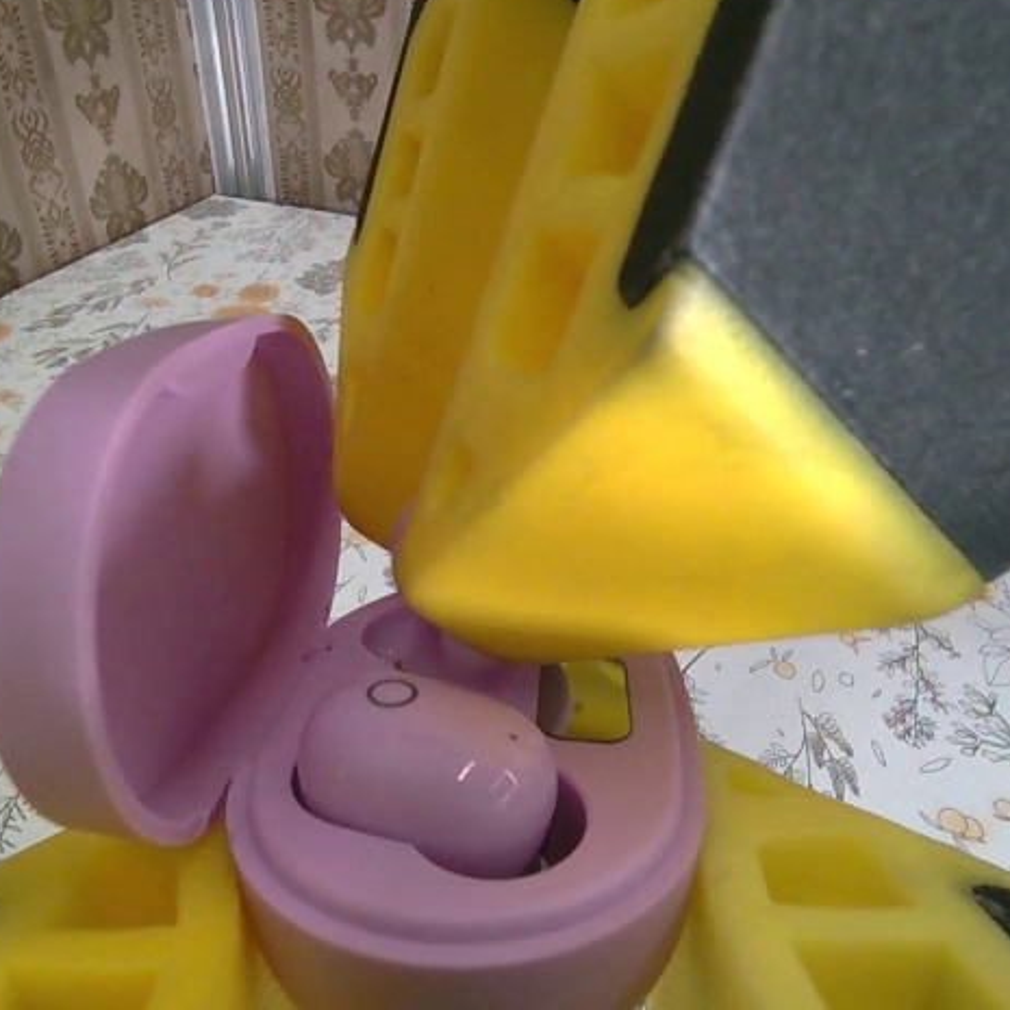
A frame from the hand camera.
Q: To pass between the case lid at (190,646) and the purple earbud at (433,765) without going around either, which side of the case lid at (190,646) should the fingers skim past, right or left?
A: right
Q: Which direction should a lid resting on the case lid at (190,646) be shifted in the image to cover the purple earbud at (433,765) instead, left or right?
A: right
